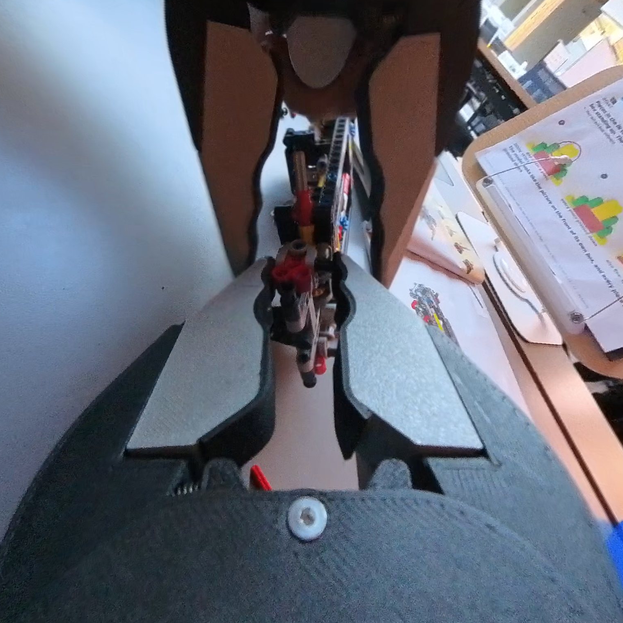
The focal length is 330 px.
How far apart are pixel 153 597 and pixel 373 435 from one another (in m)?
0.043

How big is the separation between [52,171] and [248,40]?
13.1 centimetres

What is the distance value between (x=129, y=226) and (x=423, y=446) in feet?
0.595

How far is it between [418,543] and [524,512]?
0.021 metres

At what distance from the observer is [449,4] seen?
0.329 feet

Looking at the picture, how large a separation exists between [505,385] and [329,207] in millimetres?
299

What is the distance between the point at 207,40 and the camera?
102mm

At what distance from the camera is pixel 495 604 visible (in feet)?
0.147

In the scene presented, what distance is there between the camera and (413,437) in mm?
67

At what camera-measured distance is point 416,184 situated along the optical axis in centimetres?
12.6

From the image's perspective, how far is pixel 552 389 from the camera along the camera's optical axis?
42.8 centimetres

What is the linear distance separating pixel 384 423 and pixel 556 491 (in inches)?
1.19

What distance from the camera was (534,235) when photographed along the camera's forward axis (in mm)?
396

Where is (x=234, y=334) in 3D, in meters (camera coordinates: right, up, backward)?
(-0.021, -0.006, -0.091)

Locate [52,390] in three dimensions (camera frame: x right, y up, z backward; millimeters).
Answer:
(-101, -30, -129)

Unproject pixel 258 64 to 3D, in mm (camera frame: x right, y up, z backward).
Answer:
(-18, 84, -106)

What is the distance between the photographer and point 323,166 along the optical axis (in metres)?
0.180

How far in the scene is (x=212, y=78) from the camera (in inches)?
4.21
